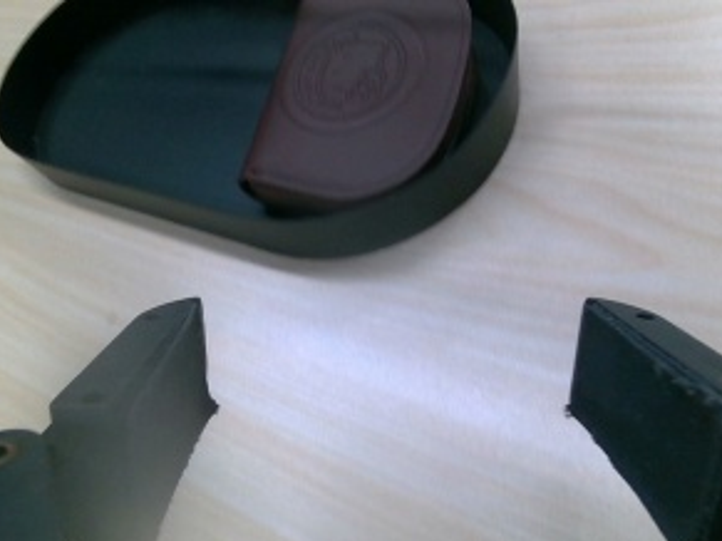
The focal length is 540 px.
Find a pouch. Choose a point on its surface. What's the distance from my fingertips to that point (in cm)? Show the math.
Where the fingertips would meet: pixel (384, 328), depth ≈ 11.2 cm
Pouch: pixel (363, 93), depth ≈ 21.3 cm
Forward = object depth − fingertip depth = 21.3 − 11.2 = 10.1 cm
Right of the fingertips ≈ 0.0 cm
Down from the fingertips ≈ -8.7 cm
Straight-line distance = √(forward² + right² + down²) = √(10.1² + 0.0² + (-8.7)²) = 13.3 cm
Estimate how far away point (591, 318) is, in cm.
9.7
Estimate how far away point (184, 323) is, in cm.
9.2
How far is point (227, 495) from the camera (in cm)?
19.2
